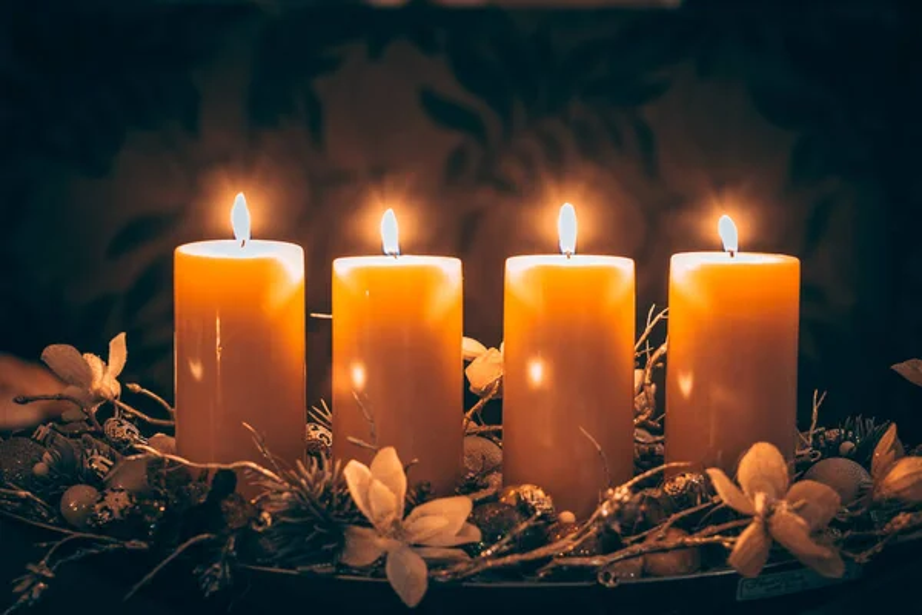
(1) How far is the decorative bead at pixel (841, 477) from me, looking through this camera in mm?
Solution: 758 millimeters
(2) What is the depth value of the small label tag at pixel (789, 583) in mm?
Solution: 695 millimeters
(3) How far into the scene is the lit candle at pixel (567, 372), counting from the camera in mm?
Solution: 755 millimeters
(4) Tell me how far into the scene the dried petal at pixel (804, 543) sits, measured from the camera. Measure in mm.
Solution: 678 millimeters
